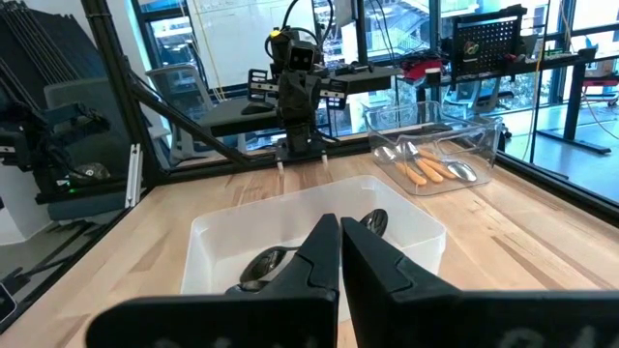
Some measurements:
[request] Point (521, 151) is how far from the camera (centimetres)?
[reply] 283.7
[request] Report the depth value at point (158, 17). Use centimetres.
[reply] 332.4
[request] Tell me the distance from the camera to point (76, 122). Use centimetres.
[reply] 84.4
[request] Find the real distance, not the image one, between point (417, 155) and point (76, 122). Use centimetres.
[reply] 88.7
[request] Guess how far point (21, 251) is from the lens. Use centimetres.
[reply] 229.6
[request] depth from camera for point (417, 155)
Use centimetres.
[reply] 52.9
